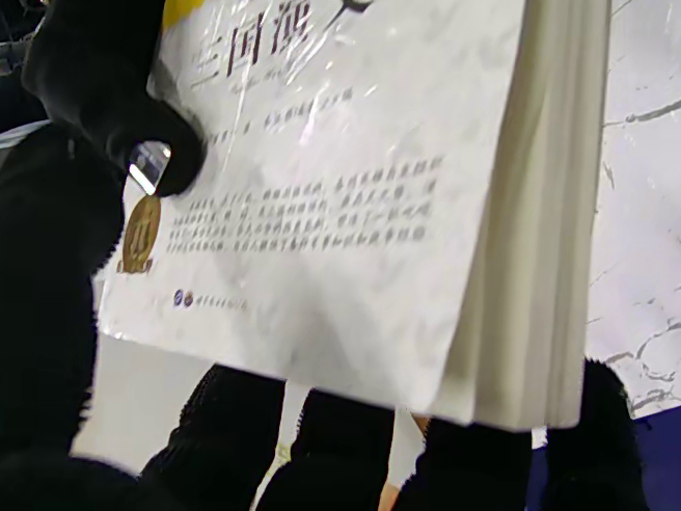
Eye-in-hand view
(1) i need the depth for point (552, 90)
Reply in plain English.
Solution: Point (552, 90) sits about 8cm away.
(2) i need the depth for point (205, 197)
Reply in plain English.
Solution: Point (205, 197) sits about 14cm away.
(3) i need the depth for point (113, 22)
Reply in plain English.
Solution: Point (113, 22) sits about 19cm away.
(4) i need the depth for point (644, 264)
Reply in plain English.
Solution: Point (644, 264) sits about 29cm away.
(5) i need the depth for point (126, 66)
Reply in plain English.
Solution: Point (126, 66) sits about 18cm away.
